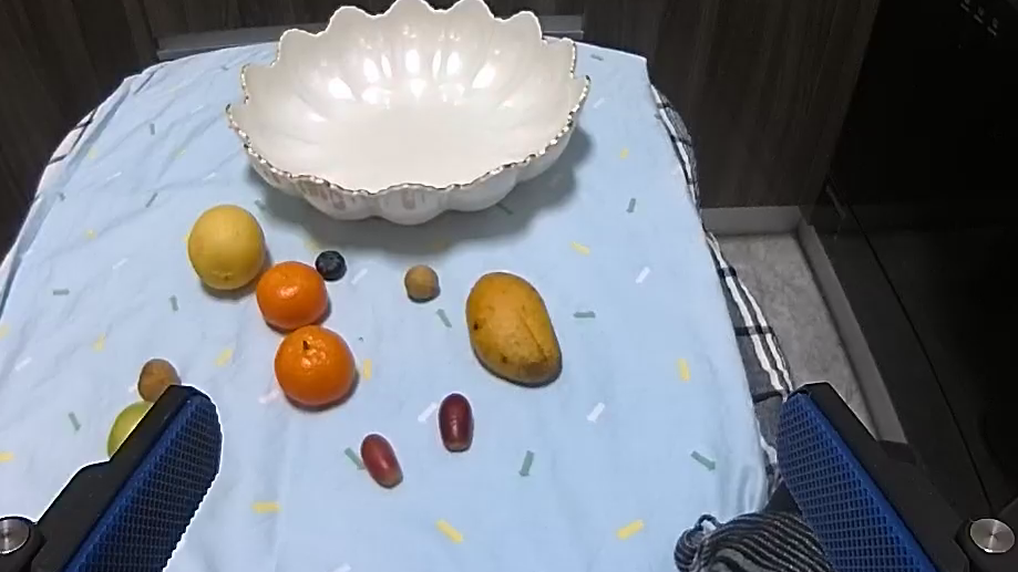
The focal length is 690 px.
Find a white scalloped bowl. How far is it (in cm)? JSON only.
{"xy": [411, 122], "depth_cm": 59.1}
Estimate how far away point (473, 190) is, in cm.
44.7
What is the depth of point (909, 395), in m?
0.748
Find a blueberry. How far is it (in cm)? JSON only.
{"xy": [330, 266], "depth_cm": 45.4}
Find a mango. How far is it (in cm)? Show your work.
Pixel: (513, 326)
Edge pixels: (492, 272), (528, 386)
Apparent size = √((528 - 492)² + (386 - 272)²) = 120 px
Actual size ≈ 7.2 cm
Distance from the camera = focal length · actual size / apparent size = 690 · 7.2 / 120 = 41.4 cm
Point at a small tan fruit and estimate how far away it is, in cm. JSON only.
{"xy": [422, 282], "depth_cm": 43.7}
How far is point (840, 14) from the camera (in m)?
0.848
